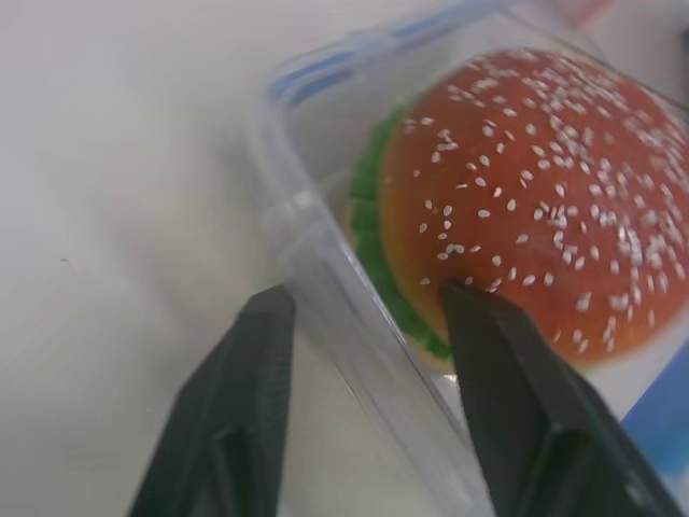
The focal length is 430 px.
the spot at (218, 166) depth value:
5.5 in
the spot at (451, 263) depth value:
3.9 in
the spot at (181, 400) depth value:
2.8 in
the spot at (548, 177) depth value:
3.7 in
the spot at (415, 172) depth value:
4.2 in
